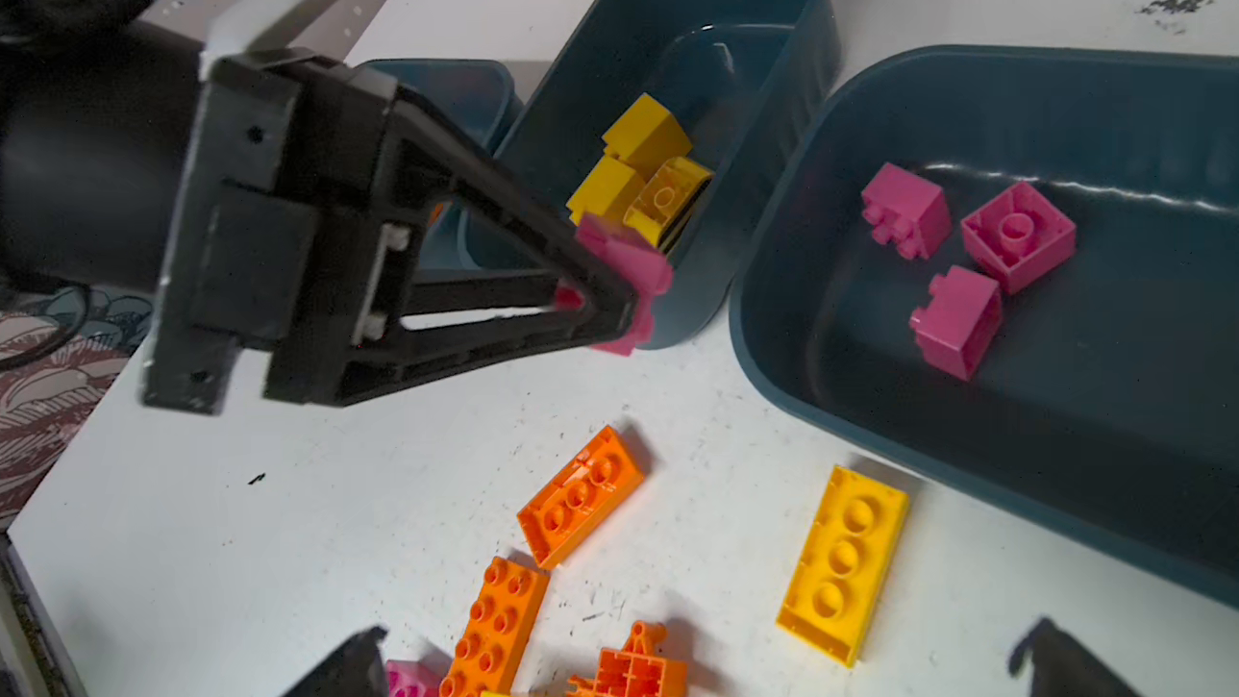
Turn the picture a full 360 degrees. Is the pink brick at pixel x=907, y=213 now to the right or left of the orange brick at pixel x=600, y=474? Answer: Right
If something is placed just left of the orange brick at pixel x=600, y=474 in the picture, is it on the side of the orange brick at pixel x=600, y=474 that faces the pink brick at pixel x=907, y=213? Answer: No
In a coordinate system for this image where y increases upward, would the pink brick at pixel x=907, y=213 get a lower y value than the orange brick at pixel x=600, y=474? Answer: No
